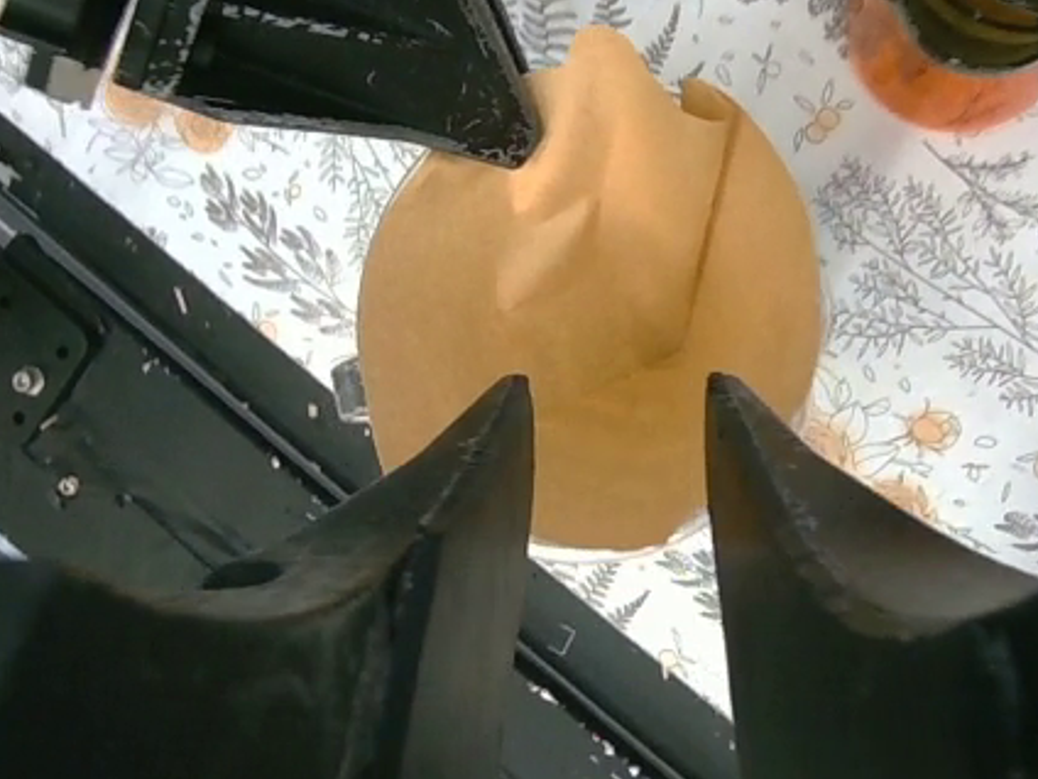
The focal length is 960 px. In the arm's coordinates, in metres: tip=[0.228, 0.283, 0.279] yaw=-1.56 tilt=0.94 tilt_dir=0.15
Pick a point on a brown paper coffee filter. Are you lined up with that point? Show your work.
Brown paper coffee filter: pixel (591, 295)
Going straight down, the gripper lands at: (680, 380)
Gap right in the image ≈ -0.023 m
Gap up in the image ≈ 0.020 m
Image right, in the arm's axes = (cos(yaw), sin(yaw)) = (cos(-1.56), sin(-1.56)) = (0.011, -1.000)
Image up, in the arm's axes = (-sin(yaw), cos(yaw)) = (1.000, 0.011)
Move = gap right · image right + gap up · image up = -0.023 · (0.011, -1.000) + 0.020 · (1.000, 0.011) = (0.020, 0.023) m
Target = tip + move = (0.228, 0.283) + (0.020, 0.023) = (0.248, 0.306) m
Distance to move = √(0.020² + 0.023²) = 0.030 m
Lined up (within 0.02 m)? 0.030 ≥ 0.02, so no
